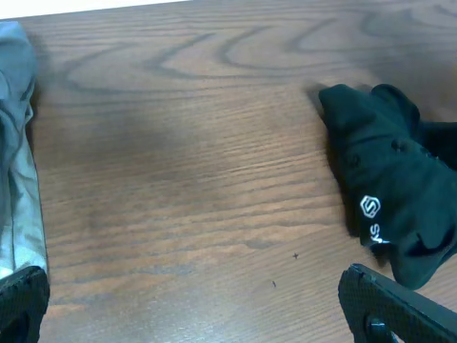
<question>left or right of the gripper, the cloth @ (425, 203)?
A) left
B) right</question>
<answer>B) right</answer>
<question>Tell me how much farther the gripper must advance to line up with the cloth @ (425, 203).
A) 8.0 cm
B) 17.3 cm
C) 37.4 cm
D) 80.5 cm</question>
<answer>B) 17.3 cm</answer>
